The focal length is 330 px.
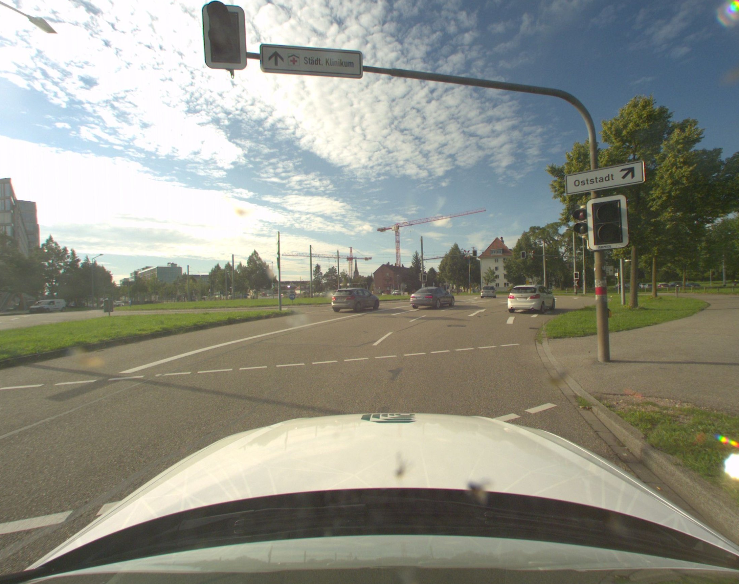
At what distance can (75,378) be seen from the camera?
6.07m

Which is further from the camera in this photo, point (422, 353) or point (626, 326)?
point (626, 326)

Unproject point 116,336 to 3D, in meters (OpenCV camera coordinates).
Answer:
(-7.54, 1.32, 10.20)

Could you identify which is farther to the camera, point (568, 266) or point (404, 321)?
point (568, 266)

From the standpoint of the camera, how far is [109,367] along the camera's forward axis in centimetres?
685

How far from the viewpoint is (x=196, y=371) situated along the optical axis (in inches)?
248

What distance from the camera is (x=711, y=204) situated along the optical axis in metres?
12.1

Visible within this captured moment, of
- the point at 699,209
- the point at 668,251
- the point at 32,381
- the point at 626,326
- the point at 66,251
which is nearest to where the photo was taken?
the point at 32,381

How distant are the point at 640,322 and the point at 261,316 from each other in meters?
16.4

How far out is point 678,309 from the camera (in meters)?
14.4

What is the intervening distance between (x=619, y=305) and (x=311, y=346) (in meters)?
19.0

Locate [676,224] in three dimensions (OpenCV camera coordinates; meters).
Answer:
(18.80, -4.09, 19.17)

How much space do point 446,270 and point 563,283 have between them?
24.0m

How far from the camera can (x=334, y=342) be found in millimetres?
9483

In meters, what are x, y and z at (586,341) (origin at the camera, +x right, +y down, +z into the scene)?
(5.70, 1.28, 8.36)

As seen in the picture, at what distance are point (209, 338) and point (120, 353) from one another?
2422 millimetres

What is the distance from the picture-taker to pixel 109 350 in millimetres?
8924

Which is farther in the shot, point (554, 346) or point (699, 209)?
point (699, 209)

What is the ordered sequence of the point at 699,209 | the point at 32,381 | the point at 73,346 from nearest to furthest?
1. the point at 32,381
2. the point at 73,346
3. the point at 699,209

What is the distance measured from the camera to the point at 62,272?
5684cm

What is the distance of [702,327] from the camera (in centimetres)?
926

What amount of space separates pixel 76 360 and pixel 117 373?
2331 millimetres

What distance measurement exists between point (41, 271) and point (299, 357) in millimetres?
69934
